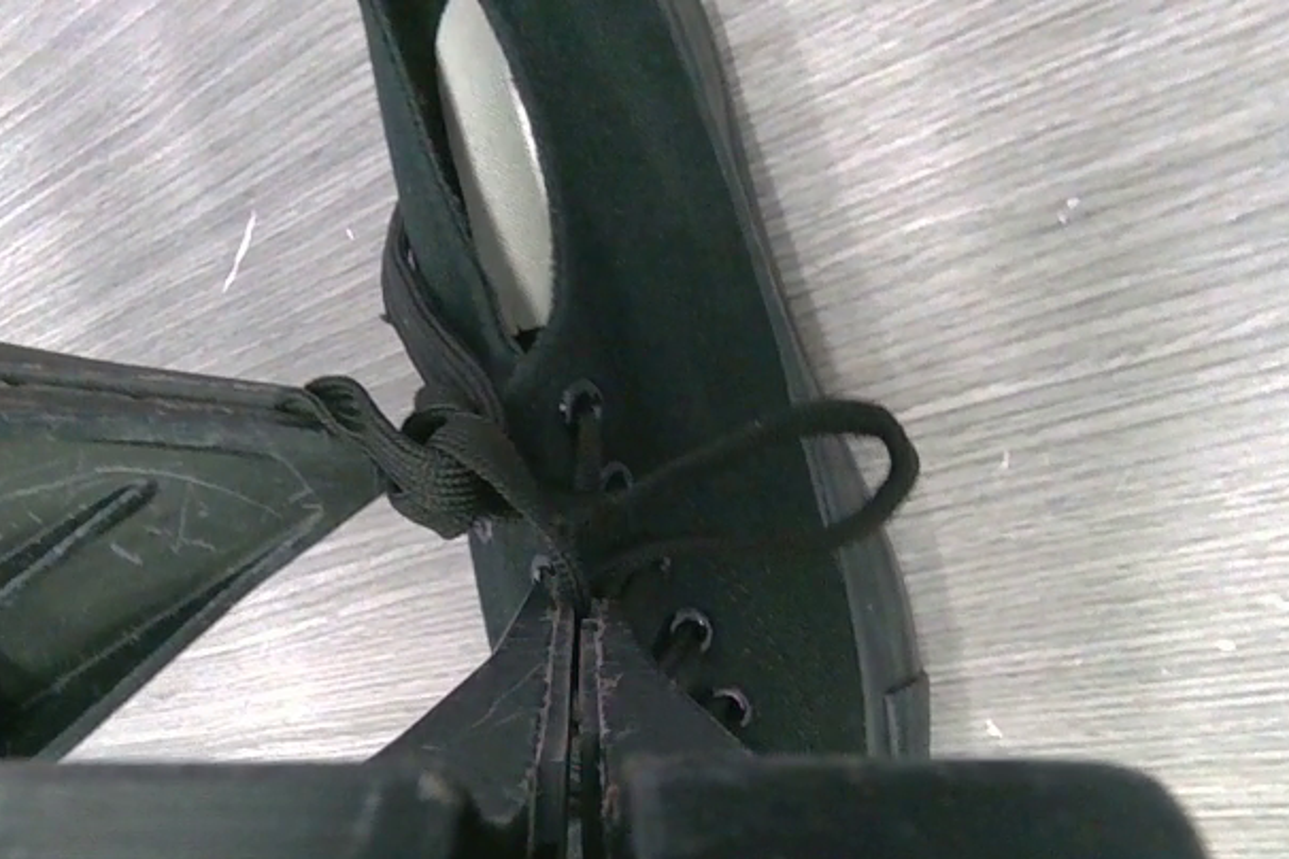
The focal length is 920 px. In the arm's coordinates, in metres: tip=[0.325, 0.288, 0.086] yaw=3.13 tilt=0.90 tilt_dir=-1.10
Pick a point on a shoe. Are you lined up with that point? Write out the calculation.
Shoe: at (581, 275)
Spot straight below the gripper: (736, 558)
Error right in the picture ~ -0.007 m
Error up in the picture ~ 0.056 m
Picture right, in the arm's axes = (cos(yaw), sin(yaw)) = (cos(3.13), sin(3.13)) = (-1.000, 0.012)
Picture up, in the arm's axes = (-sin(yaw), cos(yaw)) = (-0.012, -1.000)
Move = error right * picture right + error up * picture up = -0.007 * (-1.000, 0.012) + 0.056 * (-0.012, -1.000) = (0.006, -0.056) m
Goal = tip + move = (0.325, 0.288) + (0.006, -0.056) = (0.331, 0.232) m
Length of the move = sqrt(0.006**2 + (-0.056)**2) = 0.056 m
Lined up (within 0.02 m)? 0.056 >= 0.02, so no
